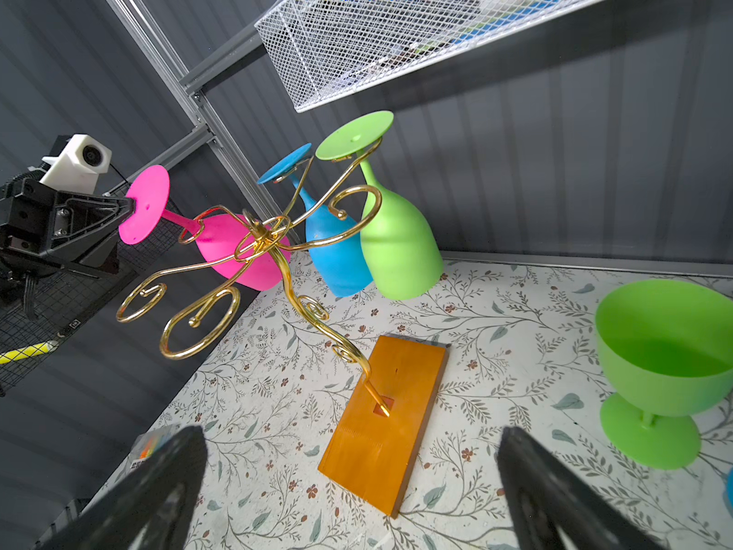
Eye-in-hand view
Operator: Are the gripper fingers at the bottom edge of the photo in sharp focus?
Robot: No, they look blurry compared with the rest of the scene.
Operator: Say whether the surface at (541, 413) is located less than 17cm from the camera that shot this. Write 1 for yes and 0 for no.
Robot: 0
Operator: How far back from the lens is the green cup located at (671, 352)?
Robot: 28.1cm
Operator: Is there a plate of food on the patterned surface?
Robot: No, there isn't.
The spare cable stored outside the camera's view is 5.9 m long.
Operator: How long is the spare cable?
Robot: The spare cable is 5.9 m long.
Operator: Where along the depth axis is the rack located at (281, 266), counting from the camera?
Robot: 28.5cm
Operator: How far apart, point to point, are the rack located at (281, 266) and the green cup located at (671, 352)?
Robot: 35.2cm
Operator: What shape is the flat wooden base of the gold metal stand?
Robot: Rectangular
